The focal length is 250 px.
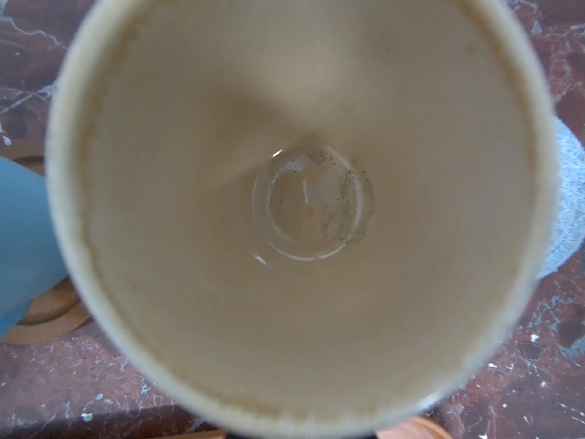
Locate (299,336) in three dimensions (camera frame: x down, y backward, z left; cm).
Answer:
(2.9, -6.5, -0.2)

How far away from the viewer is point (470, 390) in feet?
0.46

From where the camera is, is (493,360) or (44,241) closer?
(44,241)

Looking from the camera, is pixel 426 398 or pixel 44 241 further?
pixel 44 241

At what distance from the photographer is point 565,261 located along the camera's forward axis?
0.449 feet

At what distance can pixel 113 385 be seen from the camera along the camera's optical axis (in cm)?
15.2

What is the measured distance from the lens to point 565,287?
0.464 feet

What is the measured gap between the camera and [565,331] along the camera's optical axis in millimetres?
140

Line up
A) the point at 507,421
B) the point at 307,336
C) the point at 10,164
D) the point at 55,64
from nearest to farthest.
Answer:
the point at 307,336 → the point at 10,164 → the point at 507,421 → the point at 55,64

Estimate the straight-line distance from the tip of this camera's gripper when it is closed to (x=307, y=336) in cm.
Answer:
3.6

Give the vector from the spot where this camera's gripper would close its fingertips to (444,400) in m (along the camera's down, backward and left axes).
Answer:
(0.049, -0.047, -0.086)

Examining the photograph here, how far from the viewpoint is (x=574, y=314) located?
14.0cm

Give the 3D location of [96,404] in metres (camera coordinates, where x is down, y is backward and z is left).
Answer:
(0.103, -0.152, 0.116)

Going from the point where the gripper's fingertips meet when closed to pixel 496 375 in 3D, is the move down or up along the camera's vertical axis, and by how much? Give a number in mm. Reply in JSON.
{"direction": "down", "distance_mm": 36}

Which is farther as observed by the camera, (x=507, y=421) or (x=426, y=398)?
(x=507, y=421)

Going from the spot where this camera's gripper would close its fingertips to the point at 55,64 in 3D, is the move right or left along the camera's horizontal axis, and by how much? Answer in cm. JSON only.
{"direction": "left", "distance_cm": 15.8}

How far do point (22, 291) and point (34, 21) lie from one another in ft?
0.55

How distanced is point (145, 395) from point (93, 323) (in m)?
0.05

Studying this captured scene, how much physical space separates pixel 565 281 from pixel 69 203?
22.8cm

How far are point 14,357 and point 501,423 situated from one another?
0.29 meters

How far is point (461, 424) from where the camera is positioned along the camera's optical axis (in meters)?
0.14

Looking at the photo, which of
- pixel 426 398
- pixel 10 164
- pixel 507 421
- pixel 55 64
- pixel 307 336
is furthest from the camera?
pixel 55 64

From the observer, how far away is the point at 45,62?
16.8 cm

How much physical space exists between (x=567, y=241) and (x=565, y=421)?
98mm

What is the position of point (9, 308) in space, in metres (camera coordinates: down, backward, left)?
(0.040, -0.124, 0.135)

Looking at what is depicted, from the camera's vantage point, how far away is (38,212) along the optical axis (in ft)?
0.39

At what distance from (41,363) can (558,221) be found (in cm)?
31.8
